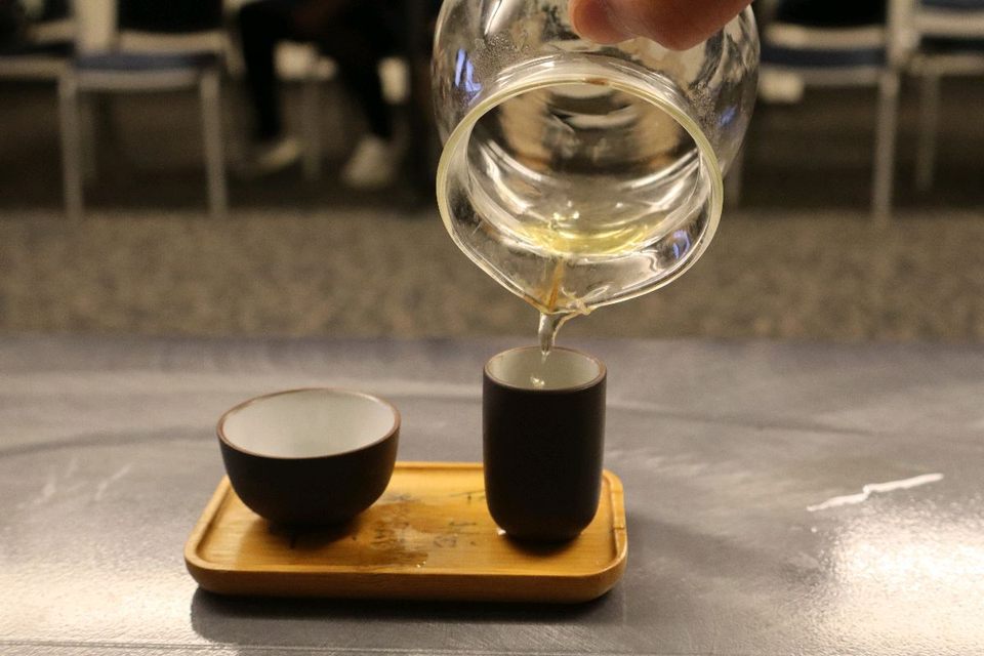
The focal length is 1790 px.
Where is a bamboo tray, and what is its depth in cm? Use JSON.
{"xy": [409, 548], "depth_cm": 52.3}
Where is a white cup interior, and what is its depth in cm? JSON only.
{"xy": [310, 422], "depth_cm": 55.8}
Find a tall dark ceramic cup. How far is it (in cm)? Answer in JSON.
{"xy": [543, 441], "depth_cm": 51.3}
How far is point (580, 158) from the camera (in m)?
0.565
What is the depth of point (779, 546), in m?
0.531
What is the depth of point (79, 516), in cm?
54.8
